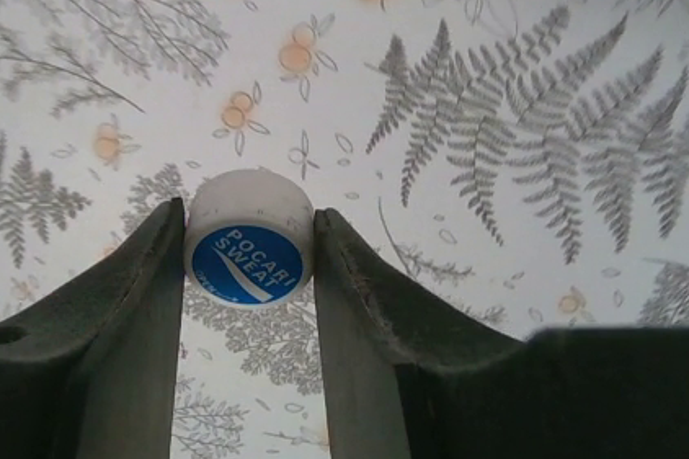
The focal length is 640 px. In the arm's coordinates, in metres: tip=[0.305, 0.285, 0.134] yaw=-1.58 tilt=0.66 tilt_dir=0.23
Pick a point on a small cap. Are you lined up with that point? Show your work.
Small cap: at (248, 239)
Spot straight below the gripper: (250, 218)
Error right in the picture ≈ 0.002 m
Error up in the picture ≈ 0.001 m
Picture right, in the arm's axes = (cos(yaw), sin(yaw)) = (cos(-1.58), sin(-1.58)) = (-0.009, -1.000)
Picture up, in the arm's axes = (-sin(yaw), cos(yaw)) = (1.000, -0.009)
Move = error right · picture right + error up · picture up = 0.002 · (-0.009, -1.000) + 0.001 · (1.000, -0.009) = (0.001, -0.002) m
Goal = tip + move = (0.305, 0.285) + (0.001, -0.002) = (0.306, 0.283) m
Length of the move = √(0.001² + (-0.002)²) = 0.002 m
Lined up (within 0.02 m)? 0.002 < 0.02, so yes
